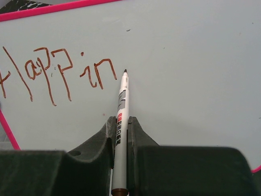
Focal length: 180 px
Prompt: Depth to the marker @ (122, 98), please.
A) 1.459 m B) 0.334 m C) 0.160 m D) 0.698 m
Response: C

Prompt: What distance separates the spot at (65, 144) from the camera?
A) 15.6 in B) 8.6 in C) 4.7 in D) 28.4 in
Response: B

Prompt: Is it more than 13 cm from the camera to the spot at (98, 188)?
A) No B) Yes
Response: A

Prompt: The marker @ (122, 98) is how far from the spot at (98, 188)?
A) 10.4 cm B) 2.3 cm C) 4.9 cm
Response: A

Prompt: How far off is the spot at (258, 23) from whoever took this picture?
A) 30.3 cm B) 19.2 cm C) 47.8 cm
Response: B

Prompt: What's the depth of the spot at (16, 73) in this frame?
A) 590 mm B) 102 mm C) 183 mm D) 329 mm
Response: C

